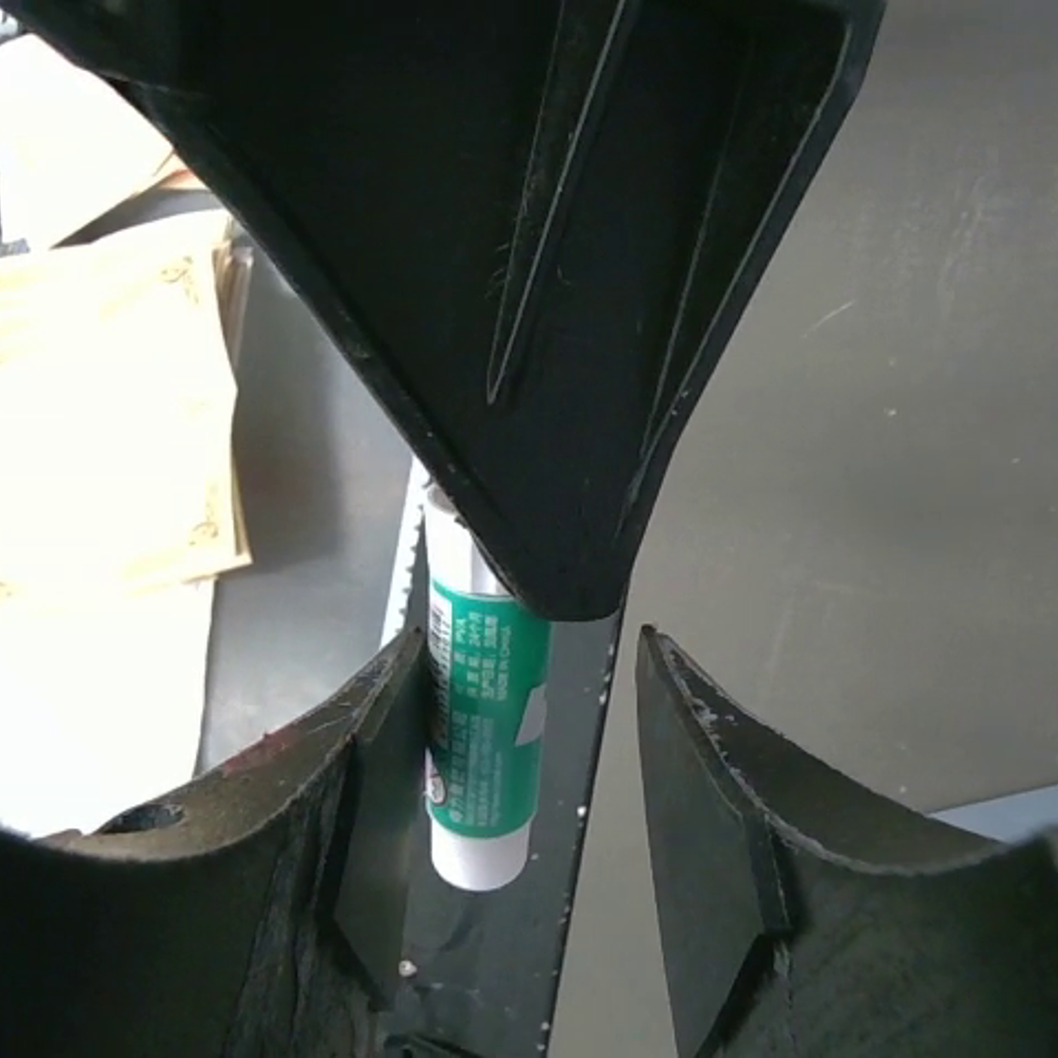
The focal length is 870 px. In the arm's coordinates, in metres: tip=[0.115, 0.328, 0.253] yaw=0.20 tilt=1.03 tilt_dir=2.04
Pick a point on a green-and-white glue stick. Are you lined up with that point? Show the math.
Green-and-white glue stick: pixel (486, 638)
Spot straight below the gripper: (535, 653)
Offset right in the picture ~ 0.005 m (measured parallel to the ground, though from here the point appears left of the landing spot)
Offset up in the picture ~ 0.002 m
Picture right, in the arm's axes = (cos(yaw), sin(yaw)) = (cos(0.20), sin(0.20)) = (0.980, 0.199)
Picture up, in the arm's axes = (-sin(yaw), cos(yaw)) = (-0.199, 0.980)
Move = offset right * picture right + offset up * picture up = 0.005 * (0.980, 0.199) + 0.002 * (-0.199, 0.980) = (0.005, 0.003) m
Goal = tip + move = (0.115, 0.328) + (0.005, 0.003) = (0.120, 0.331) m
Length of the move = sqrt(0.005**2 + 0.003**2) = 0.006 m
Lined up (within 0.02 m)? 0.006 < 0.02, so yes
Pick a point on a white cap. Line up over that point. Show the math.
White cap: pixel (477, 865)
Spot straight below the gripper: (535, 653)
Offset right in the picture ~ -0.008 m
Offset up in the picture ~ -0.036 m
Picture right, in the arm's axes = (cos(yaw), sin(yaw)) = (cos(0.20), sin(0.20)) = (0.980, 0.199)
Picture up, in the arm's axes = (-sin(yaw), cos(yaw)) = (-0.199, 0.980)
Move = offset right * picture right + offset up * picture up = -0.008 * (0.980, 0.199) + (-0.036) * (-0.199, 0.980) = (-0.001, -0.037) m
Goal = tip + move = (0.115, 0.328) + (-0.001, -0.037) = (0.114, 0.291) m
Length of the move = sqrt((-0.001)**2 + (-0.037)**2) = 0.037 m
Lined up before moving (within 0.02 m)? 0.037 >= 0.02, so no
